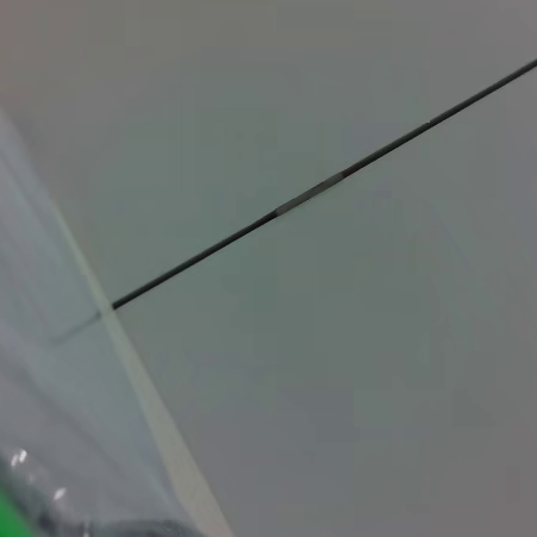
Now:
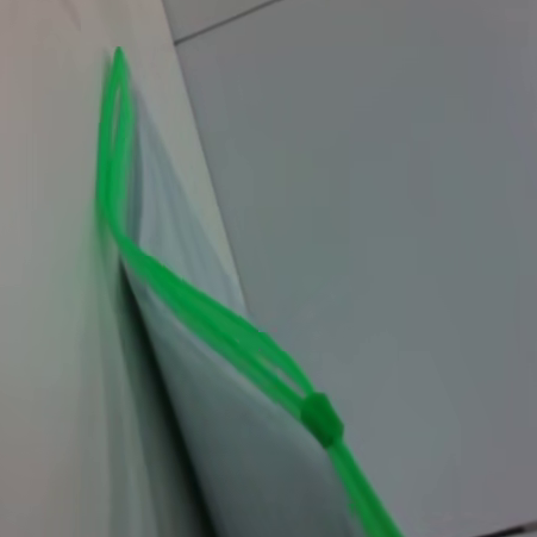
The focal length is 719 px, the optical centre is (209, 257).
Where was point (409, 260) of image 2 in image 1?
out of view
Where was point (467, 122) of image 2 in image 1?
out of view
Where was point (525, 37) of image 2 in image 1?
out of view
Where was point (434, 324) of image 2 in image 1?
[175, 48]
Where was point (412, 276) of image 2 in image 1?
[147, 4]
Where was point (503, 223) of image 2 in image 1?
out of view
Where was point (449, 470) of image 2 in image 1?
[211, 184]
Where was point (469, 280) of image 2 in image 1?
out of view
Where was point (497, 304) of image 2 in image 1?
[229, 14]
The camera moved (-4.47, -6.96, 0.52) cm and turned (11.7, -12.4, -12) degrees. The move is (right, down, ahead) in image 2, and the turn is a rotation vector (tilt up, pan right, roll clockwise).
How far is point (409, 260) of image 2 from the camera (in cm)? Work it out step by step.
Same point in image 1: out of view, so can't triangulate
Estimated depth ≈ 46.2 cm
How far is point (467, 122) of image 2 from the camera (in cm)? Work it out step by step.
Same point in image 1: out of view, so can't triangulate
Estimated depth ≈ 46.9 cm
